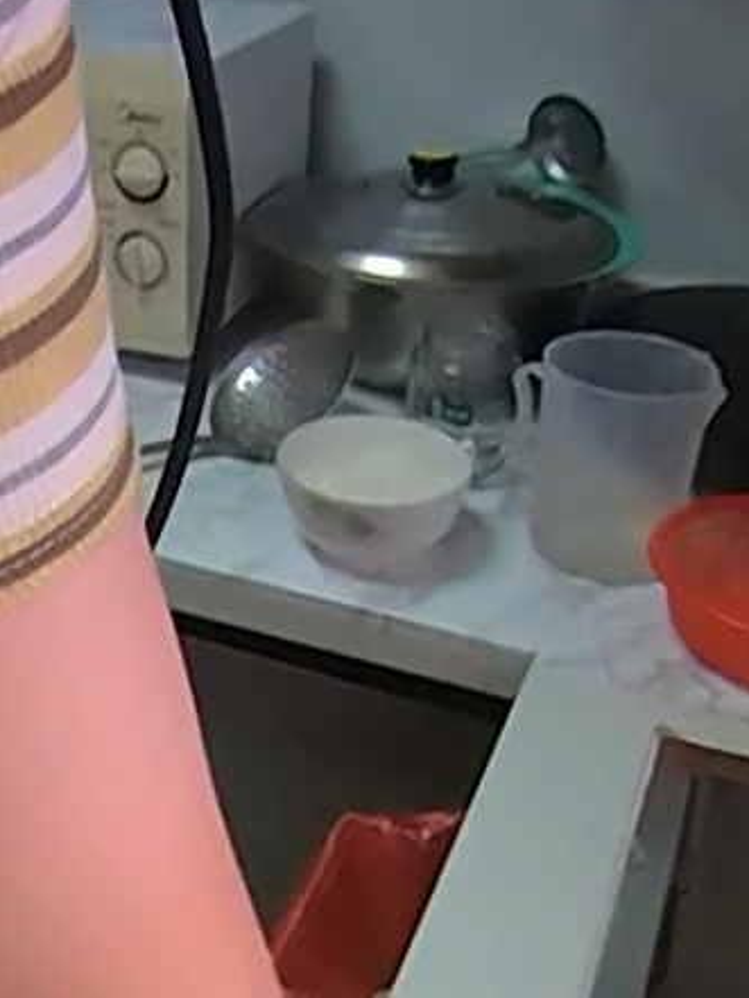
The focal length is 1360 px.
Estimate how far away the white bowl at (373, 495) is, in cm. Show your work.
Edge pixels: (275, 467), (473, 467)
Physical span ~ 13.4 cm
Span in pixels = 473 - 275 = 198 px
Distance = focal length * physical span / span in pixels = 1360 * 13.4 / 198 = 92.0 cm
